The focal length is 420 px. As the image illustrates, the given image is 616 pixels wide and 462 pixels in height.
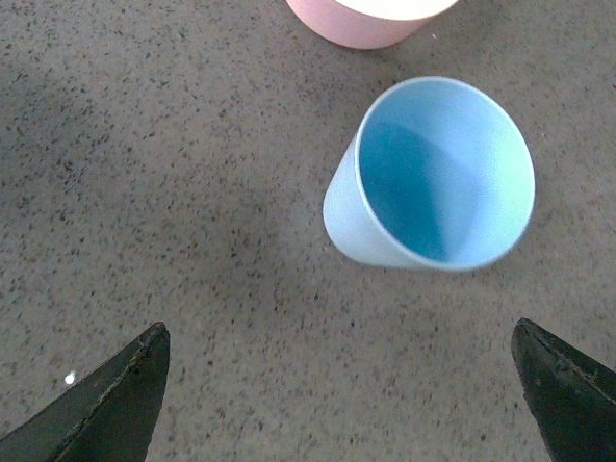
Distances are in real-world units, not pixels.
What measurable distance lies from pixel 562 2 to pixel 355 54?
0.188 m

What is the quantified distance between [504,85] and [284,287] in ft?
0.682

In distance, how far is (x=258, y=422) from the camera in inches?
7.85

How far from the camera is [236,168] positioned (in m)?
0.224

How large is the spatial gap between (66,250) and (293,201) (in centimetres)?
11.5

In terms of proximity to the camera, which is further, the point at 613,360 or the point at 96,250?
the point at 613,360

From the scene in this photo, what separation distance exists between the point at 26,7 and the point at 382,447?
292 millimetres

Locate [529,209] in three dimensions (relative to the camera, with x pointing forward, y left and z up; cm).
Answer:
(16.4, -8.8, 0.8)

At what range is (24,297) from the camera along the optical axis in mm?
184

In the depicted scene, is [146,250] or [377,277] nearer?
[146,250]

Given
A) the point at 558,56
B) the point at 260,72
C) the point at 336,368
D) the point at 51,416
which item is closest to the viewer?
the point at 51,416

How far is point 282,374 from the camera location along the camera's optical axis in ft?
0.680

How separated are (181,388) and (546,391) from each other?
0.159m

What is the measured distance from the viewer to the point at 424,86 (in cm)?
16.6

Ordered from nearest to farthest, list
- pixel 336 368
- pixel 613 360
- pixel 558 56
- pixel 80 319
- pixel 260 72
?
pixel 80 319 < pixel 336 368 < pixel 260 72 < pixel 613 360 < pixel 558 56

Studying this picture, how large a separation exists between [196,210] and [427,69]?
0.574 ft

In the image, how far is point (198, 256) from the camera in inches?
8.20

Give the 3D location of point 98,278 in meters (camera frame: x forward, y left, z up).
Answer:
(0.194, 0.099, -0.022)

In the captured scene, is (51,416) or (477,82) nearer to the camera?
(51,416)

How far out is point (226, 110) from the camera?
229 mm

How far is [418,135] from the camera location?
0.192 meters

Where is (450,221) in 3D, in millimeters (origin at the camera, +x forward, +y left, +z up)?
(200, -68, 5)

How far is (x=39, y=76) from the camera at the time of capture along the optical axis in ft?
0.678
